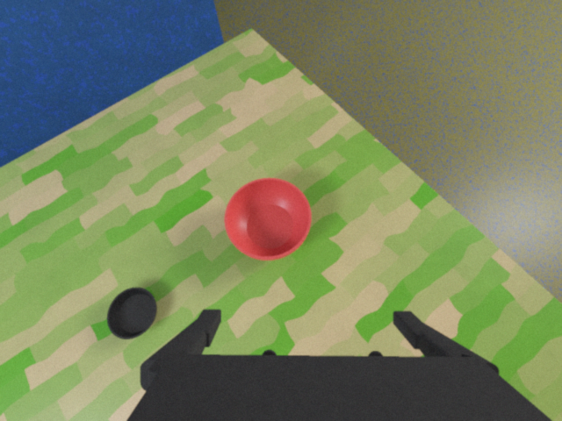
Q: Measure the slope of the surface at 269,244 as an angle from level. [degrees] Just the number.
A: 3
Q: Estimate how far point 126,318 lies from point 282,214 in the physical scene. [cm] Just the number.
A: 23.5
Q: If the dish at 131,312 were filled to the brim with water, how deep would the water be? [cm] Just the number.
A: 1.3
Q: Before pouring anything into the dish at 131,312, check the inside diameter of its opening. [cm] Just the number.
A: 5.5
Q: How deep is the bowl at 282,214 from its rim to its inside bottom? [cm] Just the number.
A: 3.6
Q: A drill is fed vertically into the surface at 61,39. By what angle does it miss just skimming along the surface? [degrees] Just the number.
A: 0
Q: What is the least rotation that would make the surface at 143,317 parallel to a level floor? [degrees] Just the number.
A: 0
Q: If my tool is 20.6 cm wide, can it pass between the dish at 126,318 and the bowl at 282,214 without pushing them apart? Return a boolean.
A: false
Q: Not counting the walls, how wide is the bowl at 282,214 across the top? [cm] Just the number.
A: 10.2
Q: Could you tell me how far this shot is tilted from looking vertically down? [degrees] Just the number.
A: 22
